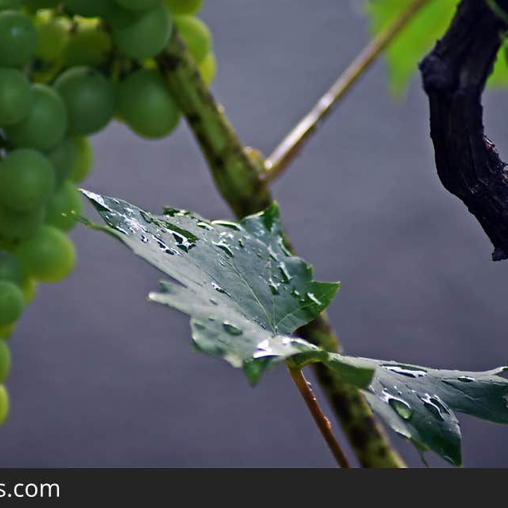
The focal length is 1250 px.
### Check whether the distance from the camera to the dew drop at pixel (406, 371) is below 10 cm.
No.

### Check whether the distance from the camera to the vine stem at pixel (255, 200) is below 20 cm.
No.

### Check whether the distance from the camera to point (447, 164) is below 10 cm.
No.

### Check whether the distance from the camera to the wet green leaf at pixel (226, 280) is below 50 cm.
Yes.

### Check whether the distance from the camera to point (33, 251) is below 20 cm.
No.

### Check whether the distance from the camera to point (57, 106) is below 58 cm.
Yes.

